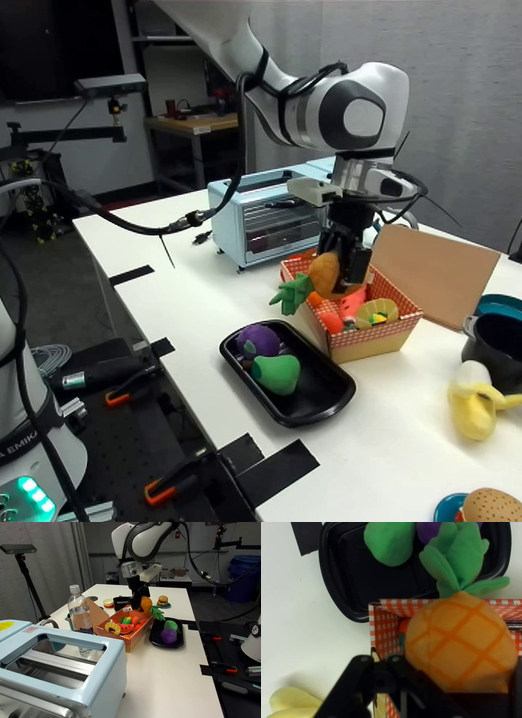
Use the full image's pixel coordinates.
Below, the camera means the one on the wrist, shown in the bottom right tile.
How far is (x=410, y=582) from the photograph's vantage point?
299 mm

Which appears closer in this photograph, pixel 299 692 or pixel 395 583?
pixel 395 583

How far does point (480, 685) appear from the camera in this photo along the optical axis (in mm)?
101

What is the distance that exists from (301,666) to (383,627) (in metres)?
0.200

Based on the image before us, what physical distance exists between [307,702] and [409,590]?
235mm

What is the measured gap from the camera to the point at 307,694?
13.09 inches

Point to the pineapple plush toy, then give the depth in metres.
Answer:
[461, 639], 0.109 metres

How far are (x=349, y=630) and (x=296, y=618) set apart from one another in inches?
3.69

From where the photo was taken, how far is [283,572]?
0.344 metres

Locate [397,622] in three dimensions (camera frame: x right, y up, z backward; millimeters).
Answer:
(8, -4, -257)

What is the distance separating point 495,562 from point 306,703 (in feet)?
1.125

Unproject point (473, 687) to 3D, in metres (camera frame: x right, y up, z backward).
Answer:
(0.042, -0.035, -0.101)

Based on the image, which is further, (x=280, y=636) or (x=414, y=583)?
(x=280, y=636)

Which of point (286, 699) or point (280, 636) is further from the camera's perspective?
point (280, 636)

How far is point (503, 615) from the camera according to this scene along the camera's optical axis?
227 millimetres

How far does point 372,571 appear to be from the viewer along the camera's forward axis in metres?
0.310

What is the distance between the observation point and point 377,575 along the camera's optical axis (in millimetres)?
309

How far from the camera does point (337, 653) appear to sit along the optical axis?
13.17 inches
